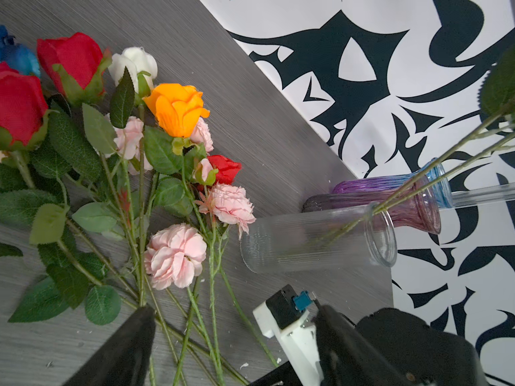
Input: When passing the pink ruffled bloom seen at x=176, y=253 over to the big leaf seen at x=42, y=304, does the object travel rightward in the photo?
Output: no
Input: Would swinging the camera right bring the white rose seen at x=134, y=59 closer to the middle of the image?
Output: no
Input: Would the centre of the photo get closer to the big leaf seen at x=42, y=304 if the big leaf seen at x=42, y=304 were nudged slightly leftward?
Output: no
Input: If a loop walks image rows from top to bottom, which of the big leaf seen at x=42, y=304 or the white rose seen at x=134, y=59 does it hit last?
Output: the big leaf
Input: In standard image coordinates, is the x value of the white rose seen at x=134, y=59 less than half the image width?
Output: yes
